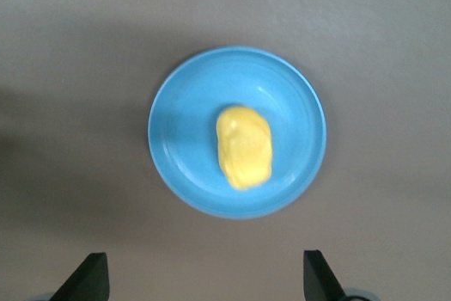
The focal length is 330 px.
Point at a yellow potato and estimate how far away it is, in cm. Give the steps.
Location: (244, 132)
Edge pixels: (242, 107), (247, 187)
Span in the image = sqrt((247 - 242)^2 + (187 - 107)^2) = 80 px
Real span ≈ 8.7 cm
Distance from the camera = focal length * real span / span in the image = 330 * 8.7 / 80 = 35.9 cm
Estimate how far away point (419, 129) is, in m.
0.37
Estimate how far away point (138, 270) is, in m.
0.45
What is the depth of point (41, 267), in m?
0.46
